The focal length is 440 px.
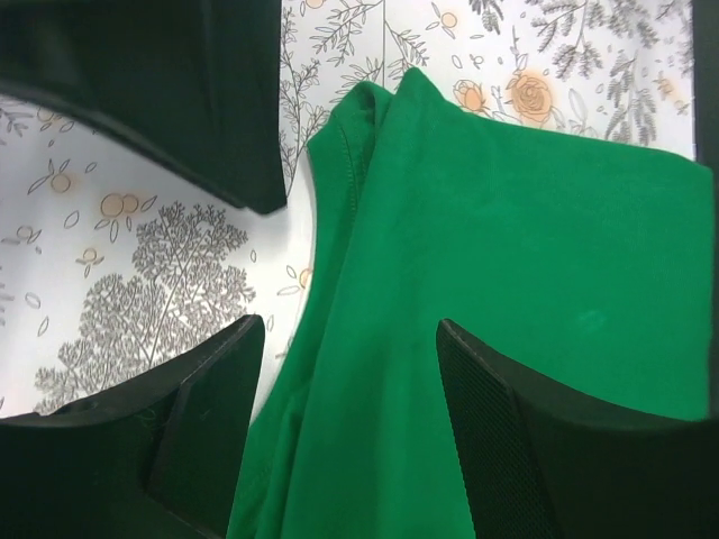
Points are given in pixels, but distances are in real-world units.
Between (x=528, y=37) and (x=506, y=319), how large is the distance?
17.4 cm

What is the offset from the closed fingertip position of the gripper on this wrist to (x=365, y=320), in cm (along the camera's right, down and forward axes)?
(0.8, 0.2, 3.7)

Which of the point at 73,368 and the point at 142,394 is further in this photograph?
the point at 73,368

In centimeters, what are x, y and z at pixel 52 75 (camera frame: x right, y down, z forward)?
(-6.8, -4.5, 9.9)

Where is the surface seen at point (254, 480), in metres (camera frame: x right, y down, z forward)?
(-0.042, 0.091, 0.193)

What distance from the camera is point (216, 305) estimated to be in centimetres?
20.4

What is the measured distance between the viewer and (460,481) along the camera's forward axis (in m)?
0.189

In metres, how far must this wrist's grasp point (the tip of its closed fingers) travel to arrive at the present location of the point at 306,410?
0.056

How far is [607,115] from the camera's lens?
26.3 cm

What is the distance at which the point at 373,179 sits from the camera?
0.195 metres

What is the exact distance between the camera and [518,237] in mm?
213

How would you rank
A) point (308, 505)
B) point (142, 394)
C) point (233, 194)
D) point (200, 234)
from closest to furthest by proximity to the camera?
1. point (142, 394)
2. point (233, 194)
3. point (308, 505)
4. point (200, 234)

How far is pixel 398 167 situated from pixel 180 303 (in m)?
0.116

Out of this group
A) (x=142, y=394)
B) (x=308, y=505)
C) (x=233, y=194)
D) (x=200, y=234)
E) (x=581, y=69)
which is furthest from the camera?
(x=581, y=69)

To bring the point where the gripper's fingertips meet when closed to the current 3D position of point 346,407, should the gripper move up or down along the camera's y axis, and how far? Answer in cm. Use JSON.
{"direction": "down", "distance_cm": 3.8}

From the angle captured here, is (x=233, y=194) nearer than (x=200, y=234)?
Yes

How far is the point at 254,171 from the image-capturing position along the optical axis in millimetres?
156

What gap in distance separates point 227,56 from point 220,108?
1.5 centimetres

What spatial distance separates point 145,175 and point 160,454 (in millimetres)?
165

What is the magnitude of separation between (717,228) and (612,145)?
0.228 ft

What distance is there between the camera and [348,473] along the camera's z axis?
0.595 ft

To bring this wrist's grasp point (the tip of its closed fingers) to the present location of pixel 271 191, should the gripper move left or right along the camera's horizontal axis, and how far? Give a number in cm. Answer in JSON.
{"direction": "left", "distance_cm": 2.8}

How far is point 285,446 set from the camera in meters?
0.185

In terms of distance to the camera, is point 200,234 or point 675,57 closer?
point 200,234

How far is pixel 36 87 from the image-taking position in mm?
98

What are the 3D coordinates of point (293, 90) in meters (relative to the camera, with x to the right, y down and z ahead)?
(-0.029, -0.094, 0.225)

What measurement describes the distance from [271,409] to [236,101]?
129 mm
